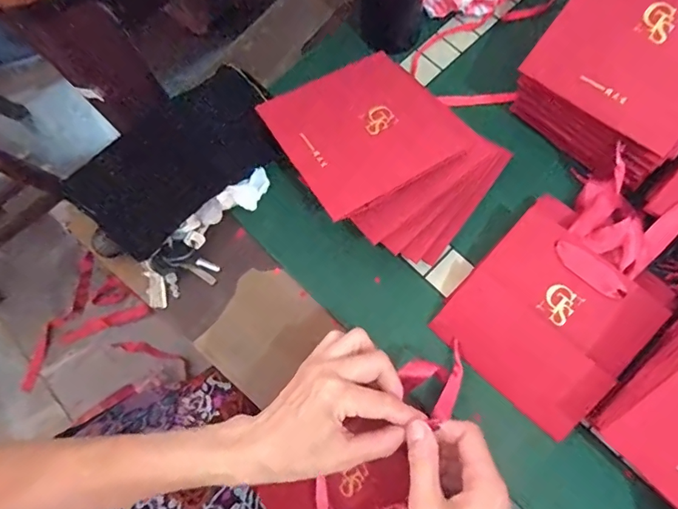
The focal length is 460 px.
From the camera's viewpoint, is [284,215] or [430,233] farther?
[284,215]

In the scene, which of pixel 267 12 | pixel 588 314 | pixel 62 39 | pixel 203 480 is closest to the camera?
pixel 203 480

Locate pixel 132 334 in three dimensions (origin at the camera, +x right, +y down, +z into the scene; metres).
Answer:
(-0.395, 0.154, 0.926)

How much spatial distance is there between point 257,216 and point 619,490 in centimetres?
38.5

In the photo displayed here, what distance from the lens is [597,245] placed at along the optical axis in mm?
373

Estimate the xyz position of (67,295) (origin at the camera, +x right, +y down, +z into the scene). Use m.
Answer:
(-0.557, 0.085, 1.006)

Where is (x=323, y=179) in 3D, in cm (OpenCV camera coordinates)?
(-1.2, -6.3, 38.7)

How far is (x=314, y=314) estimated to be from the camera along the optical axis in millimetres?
422

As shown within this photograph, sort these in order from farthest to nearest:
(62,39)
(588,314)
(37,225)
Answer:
1. (37,225)
2. (62,39)
3. (588,314)

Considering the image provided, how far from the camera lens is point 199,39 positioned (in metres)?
0.48

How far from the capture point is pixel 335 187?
0.39 metres

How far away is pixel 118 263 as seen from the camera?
1.457ft

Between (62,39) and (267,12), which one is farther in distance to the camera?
(267,12)

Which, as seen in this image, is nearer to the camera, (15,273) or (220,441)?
(220,441)

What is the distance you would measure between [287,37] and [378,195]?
24.5cm

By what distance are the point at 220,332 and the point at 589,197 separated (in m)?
0.36

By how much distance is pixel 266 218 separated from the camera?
443 mm

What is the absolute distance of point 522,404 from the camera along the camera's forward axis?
0.36 metres

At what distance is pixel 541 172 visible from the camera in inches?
17.09

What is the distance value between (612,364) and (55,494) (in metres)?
0.41

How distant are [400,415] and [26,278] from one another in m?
0.92

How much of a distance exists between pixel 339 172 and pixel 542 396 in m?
0.25

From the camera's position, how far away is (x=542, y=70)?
37.6 centimetres
